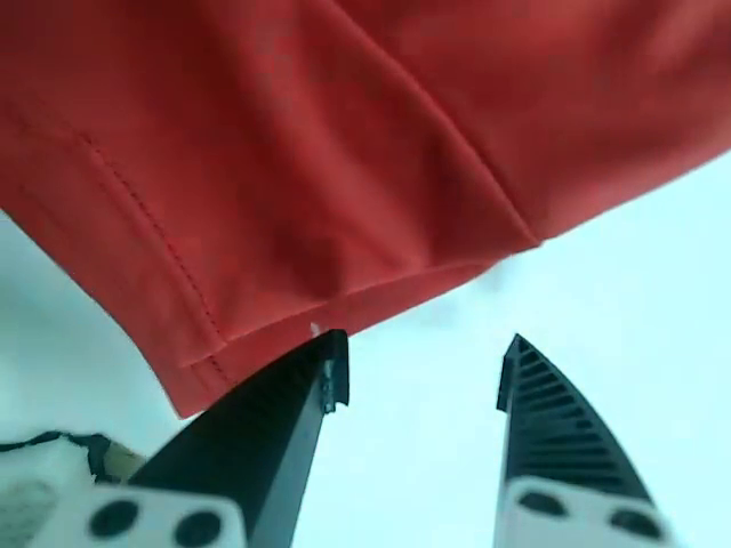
Is the spot at (713, 352) at a shallower depth than the red shirt at pixel (344, 160)? (yes/no) No
Between the spot at (255, 476) and the spot at (449, 433), which is further from where the shot was taken? Answer in a sentence. Of the spot at (449, 433) and the spot at (255, 476), the more remote from the camera is the spot at (449, 433).
Tell me how far into the scene the spot at (142, 364) sits, measured from the camera. Give it in m. Answer in a sentence. The photo places the spot at (142, 364) at a depth of 0.156m.
Which one is less deep in the scene, the spot at (491, 401) or the spot at (96, 75)? Answer in a sentence. Of the two, the spot at (491, 401) and the spot at (96, 75), the one nearest the camera is the spot at (96, 75).
The spot at (492, 352) — depth? Give it in m. Answer in a sentence. The photo places the spot at (492, 352) at a depth of 0.143m.
